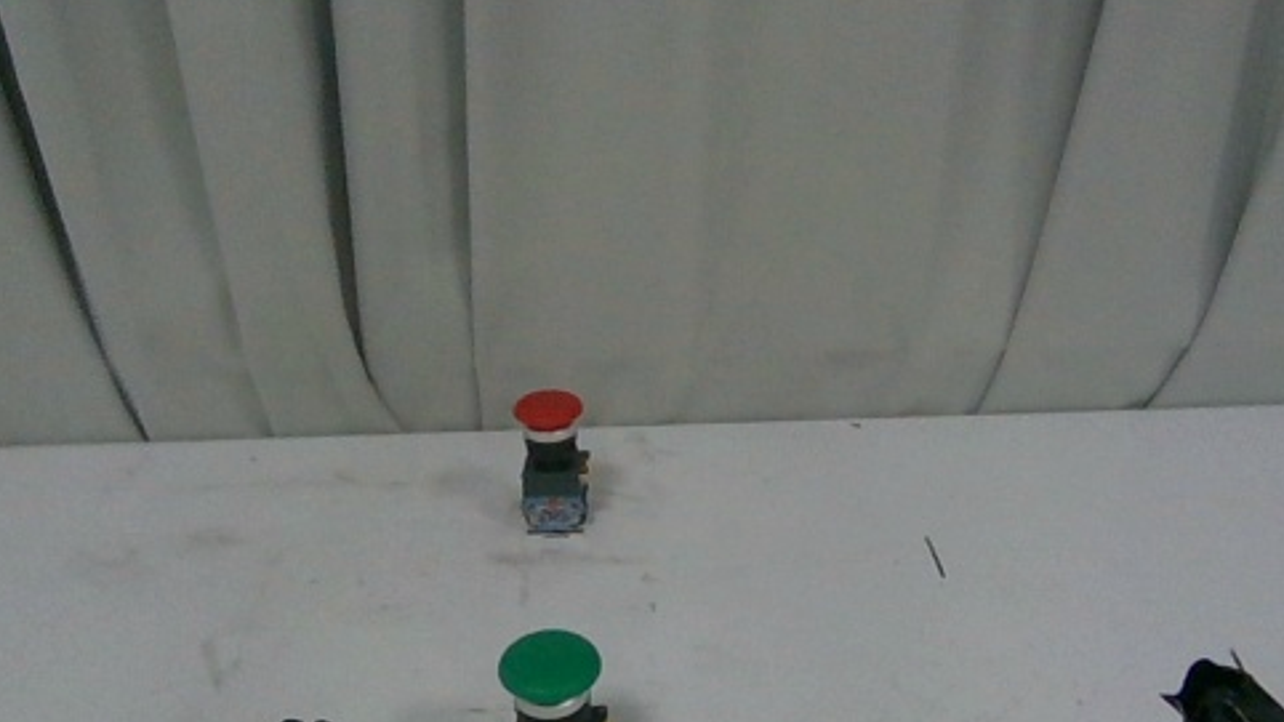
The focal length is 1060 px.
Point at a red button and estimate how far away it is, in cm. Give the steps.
Location: (550, 408)
Edges: (515, 410), (582, 410)
Size in pixels = 582 − 515 = 67 px
Actual size ≈ 3.6 cm
Depth = focal length × actual size / size in pixels = 1060 × 3.6 / 67 = 57.0 cm
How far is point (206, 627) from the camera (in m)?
0.539
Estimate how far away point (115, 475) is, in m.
0.669
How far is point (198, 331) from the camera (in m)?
0.652
